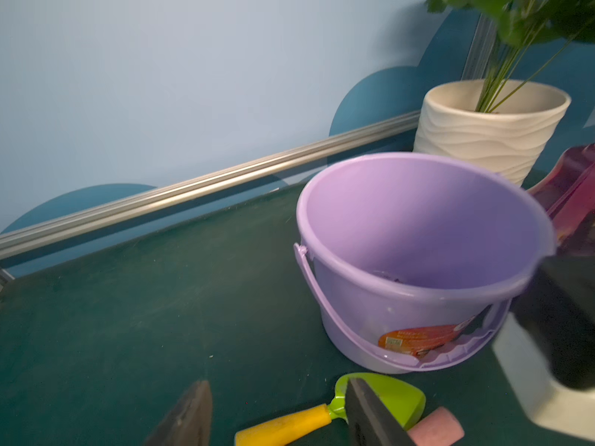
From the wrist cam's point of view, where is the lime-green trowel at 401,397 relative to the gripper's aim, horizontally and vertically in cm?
right: 13.0 centimetres, down: 16.7 centimetres

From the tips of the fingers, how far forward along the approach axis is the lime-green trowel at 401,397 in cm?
10.3 centimetres

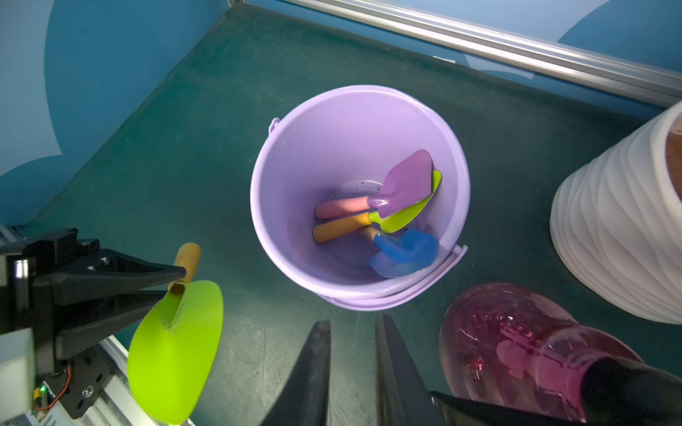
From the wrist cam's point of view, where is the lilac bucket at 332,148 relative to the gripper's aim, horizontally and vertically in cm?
left: 1.5 centimetres, up: 0.1 centimetres

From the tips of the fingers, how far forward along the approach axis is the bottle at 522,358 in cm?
5.8 centimetres

